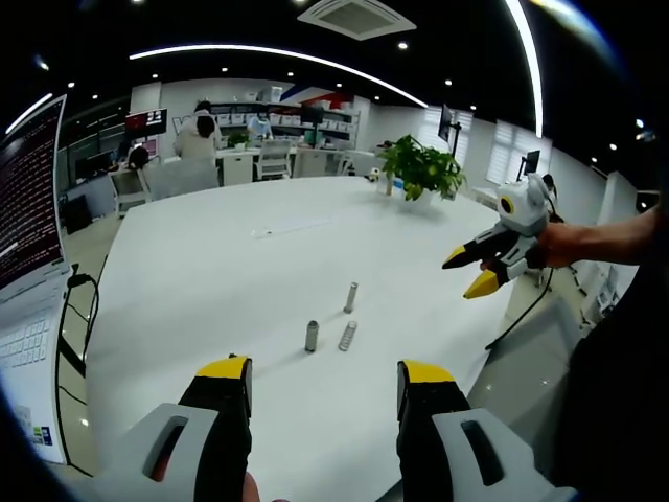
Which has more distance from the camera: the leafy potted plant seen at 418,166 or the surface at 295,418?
the leafy potted plant seen at 418,166
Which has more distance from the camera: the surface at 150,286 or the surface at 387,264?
the surface at 387,264
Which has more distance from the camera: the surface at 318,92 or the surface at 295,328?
the surface at 318,92
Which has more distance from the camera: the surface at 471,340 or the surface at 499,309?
the surface at 499,309
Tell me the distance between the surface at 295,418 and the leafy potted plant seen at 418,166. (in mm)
890 mm
